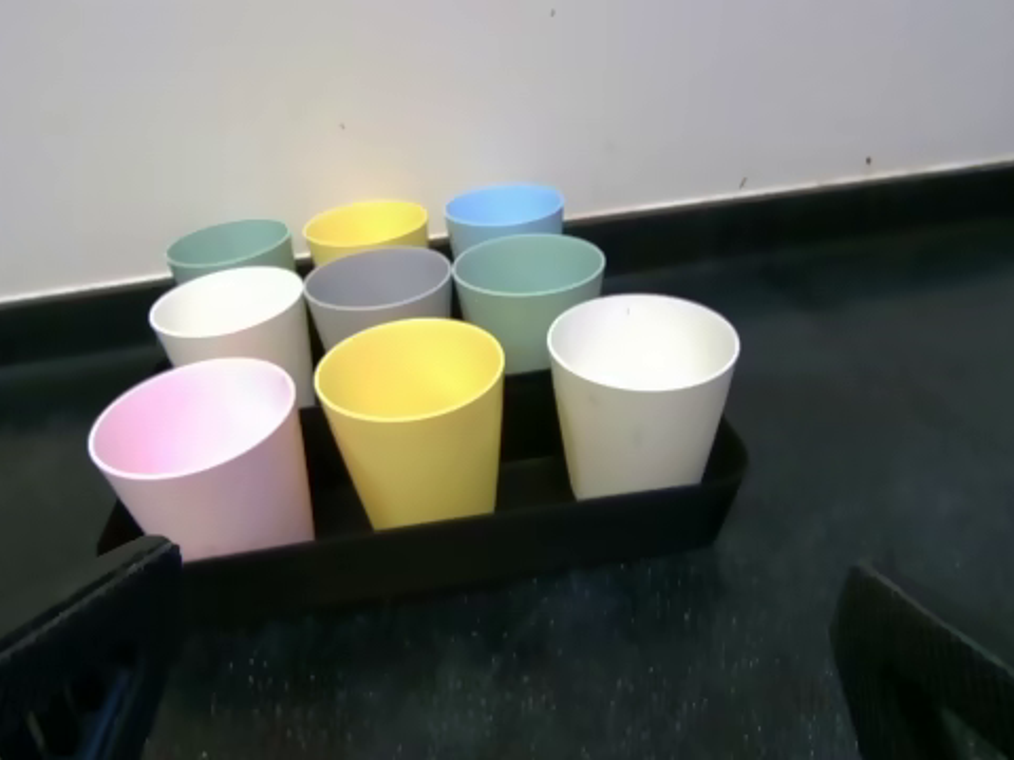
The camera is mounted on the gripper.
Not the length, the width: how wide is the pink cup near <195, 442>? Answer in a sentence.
Width-wise, the pink cup near <195, 442> comes in at 6.8 centimeters.
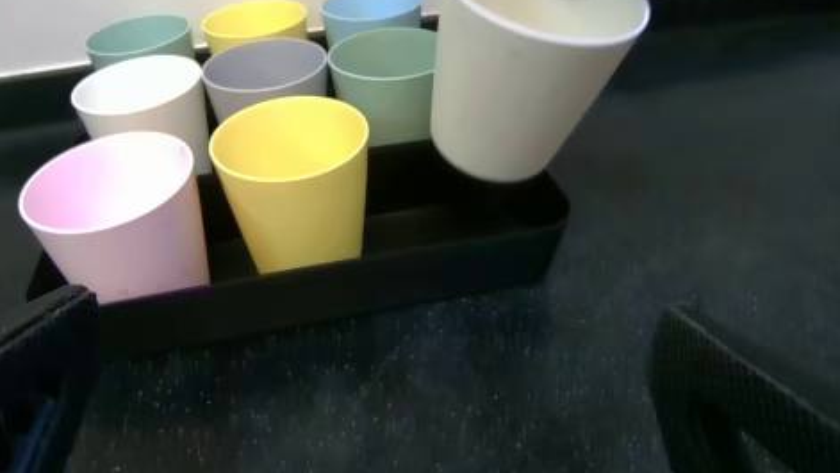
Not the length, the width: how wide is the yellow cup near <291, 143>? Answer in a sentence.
Width-wise, the yellow cup near <291, 143> comes in at 6.3 centimeters.
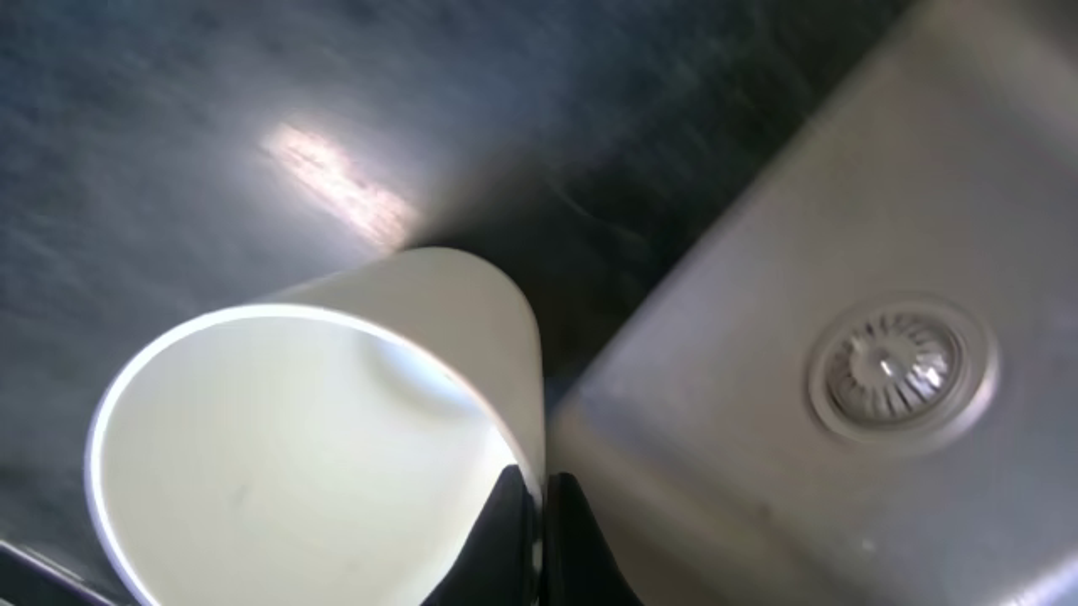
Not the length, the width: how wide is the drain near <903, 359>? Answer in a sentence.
Width-wise, the drain near <903, 359> comes in at 5.1 centimeters.
